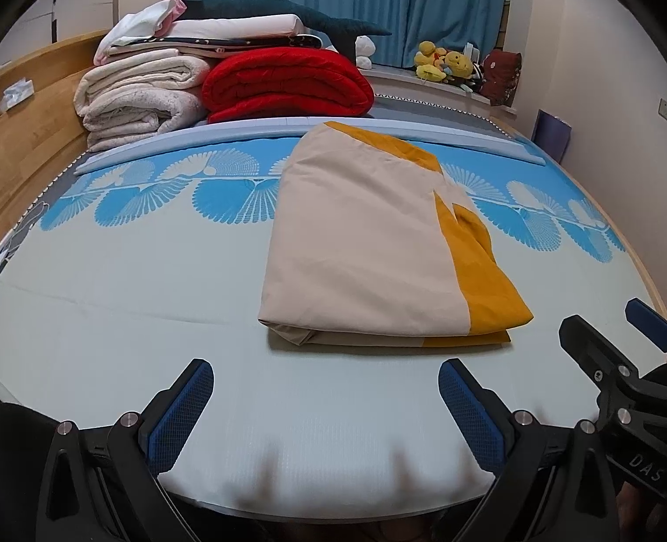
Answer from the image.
<question>Which lies at the greater depth: pixel (280, 381) or pixel (107, 272)?</question>
<answer>Pixel (107, 272).</answer>
<question>At what distance from the camera does pixel (340, 393) appear in mm? No need to be exact.</question>
<answer>~250 mm.</answer>
<question>Tell me which of pixel (275, 336) and pixel (289, 107) is more distant from the lens.</question>
<answer>Pixel (289, 107).</answer>
<question>Estimate the distance from the camera to pixel (342, 246). (in mm) No need to be exact.</question>
<answer>~300 mm.</answer>
<question>How far is pixel (525, 103) from where the picture was taken in mm? No need to be exact.</question>
<answer>~1018 mm.</answer>
